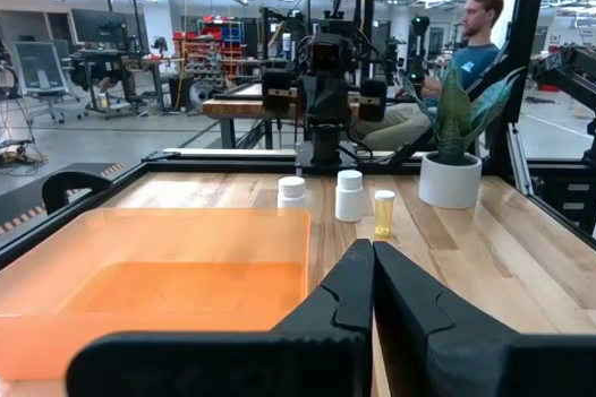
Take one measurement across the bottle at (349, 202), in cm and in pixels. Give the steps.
Actual size ≈ 7.7 cm
Opposite edges: (349, 170), (349, 221)
Size in the image = 221 - 170 = 51 px
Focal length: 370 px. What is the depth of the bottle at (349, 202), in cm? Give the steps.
Depth = focal length · actual size / size in the image = 370 · 7.7 / 51 = 55.9 cm
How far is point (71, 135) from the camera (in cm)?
413.5
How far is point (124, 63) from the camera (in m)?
4.439
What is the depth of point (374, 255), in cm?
9.4
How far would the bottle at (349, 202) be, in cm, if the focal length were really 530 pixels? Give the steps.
Depth = focal length · actual size / size in the image = 530 · 7.7 / 51 = 80.0 cm
